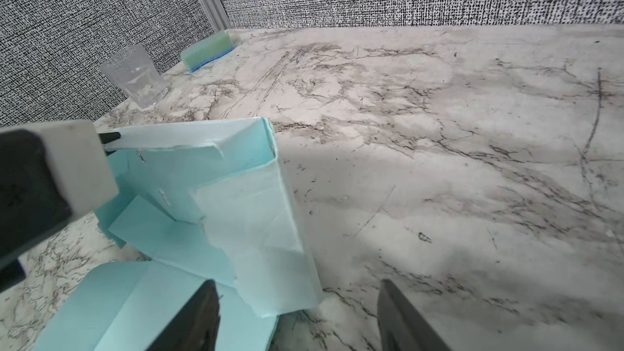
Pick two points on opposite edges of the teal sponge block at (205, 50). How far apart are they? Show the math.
Physical size ≈ 10.9 cm
Endpoints: (184, 62), (230, 37)
Size in pixels = √((230 - 184)² + (62 - 37)²) = 52 px
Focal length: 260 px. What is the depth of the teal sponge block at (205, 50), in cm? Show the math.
Distance = focal length × physical size / size in pixels = 260 × 10.9 / 52 = 54.5 cm
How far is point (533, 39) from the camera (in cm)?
26.8
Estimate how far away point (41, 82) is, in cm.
53.5
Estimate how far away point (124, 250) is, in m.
0.258
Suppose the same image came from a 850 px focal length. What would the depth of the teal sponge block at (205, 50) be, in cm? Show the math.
Distance = focal length × physical size / size in pixels = 850 × 10.9 / 52 = 178.2 cm
